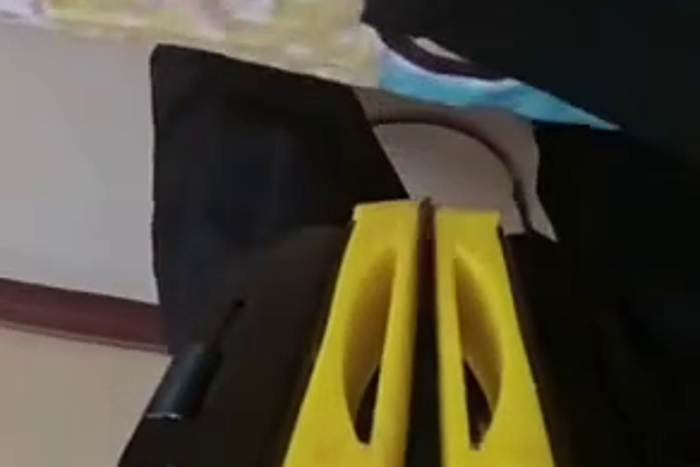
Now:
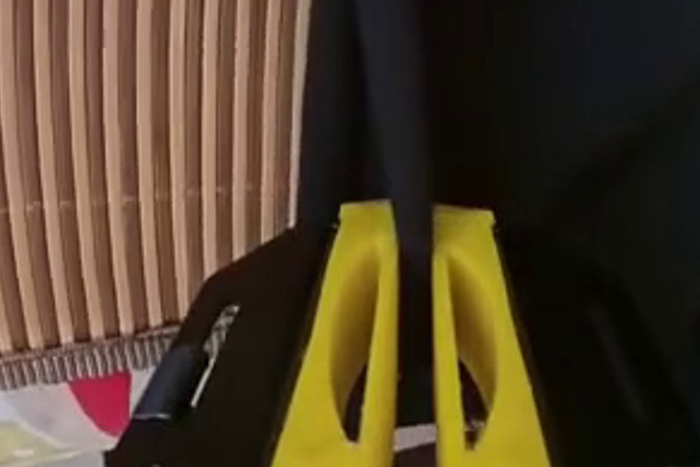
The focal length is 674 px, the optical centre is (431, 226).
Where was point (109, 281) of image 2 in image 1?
out of view
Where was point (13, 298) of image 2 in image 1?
out of view
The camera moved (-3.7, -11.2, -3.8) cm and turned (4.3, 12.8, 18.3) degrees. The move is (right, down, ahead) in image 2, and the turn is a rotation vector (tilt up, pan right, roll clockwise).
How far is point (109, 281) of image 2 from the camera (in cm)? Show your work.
In image 1: out of view, so can't triangulate
Depth ≈ 20.8 cm
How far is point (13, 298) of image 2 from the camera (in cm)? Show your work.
In image 1: out of view, so can't triangulate
Depth ≈ 19.3 cm
